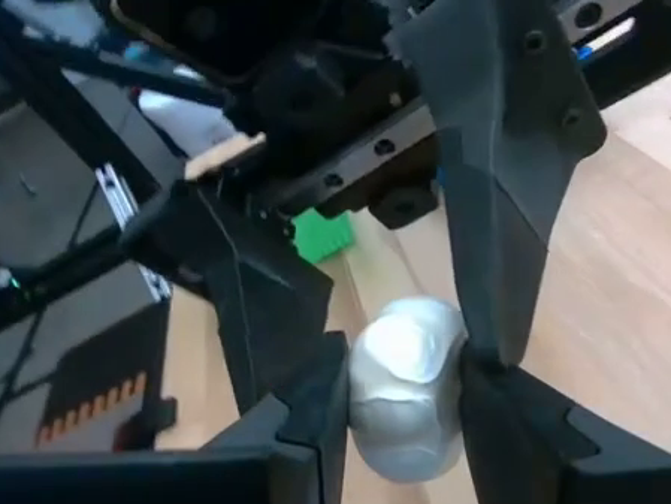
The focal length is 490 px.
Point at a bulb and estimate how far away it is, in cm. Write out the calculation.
Location: (405, 350)
Opposite edges: (404, 482), (409, 298)
Apparent span = √((409 − 404)² + (482 − 298)²) = 184 px
Actual span ≈ 3.8 cm
Distance from the camera = focal length × actual span ÷ apparent span = 490 × 3.8 ÷ 184 = 10.1 cm
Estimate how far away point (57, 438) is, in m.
1.73
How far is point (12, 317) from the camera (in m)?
0.59
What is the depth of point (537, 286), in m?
0.10
